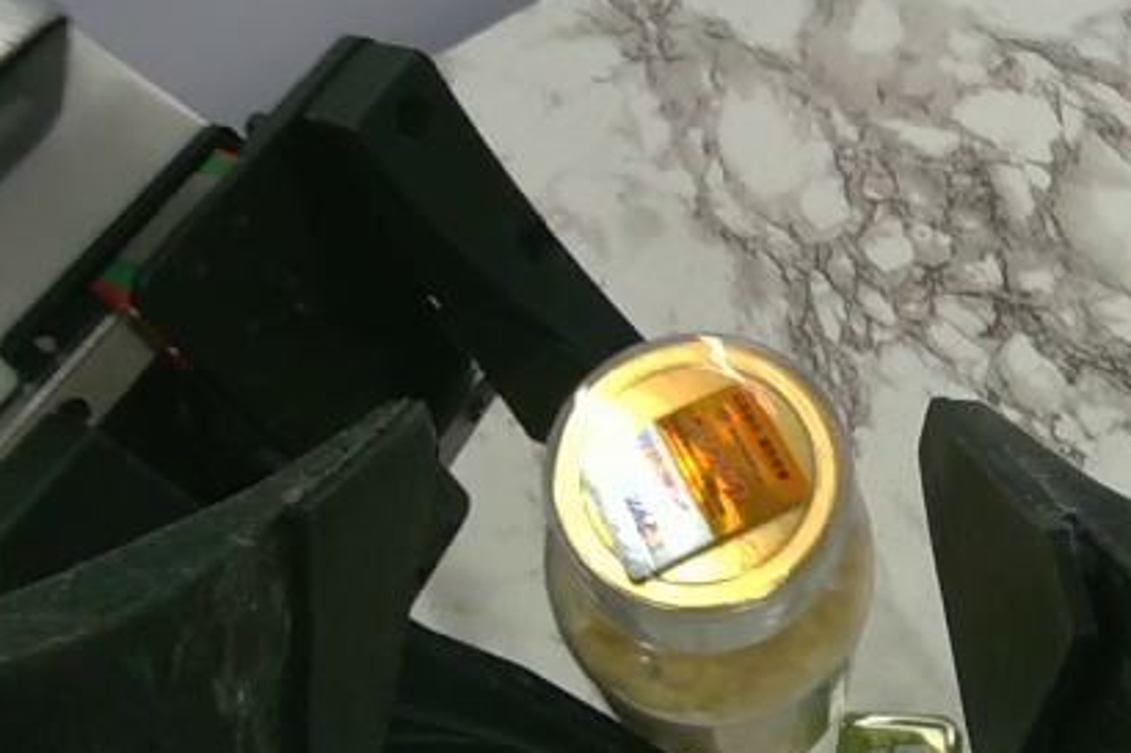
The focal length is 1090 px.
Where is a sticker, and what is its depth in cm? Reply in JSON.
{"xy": [688, 481], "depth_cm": 13.6}
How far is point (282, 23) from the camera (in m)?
0.637
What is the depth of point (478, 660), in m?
0.173
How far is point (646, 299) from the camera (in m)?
0.522
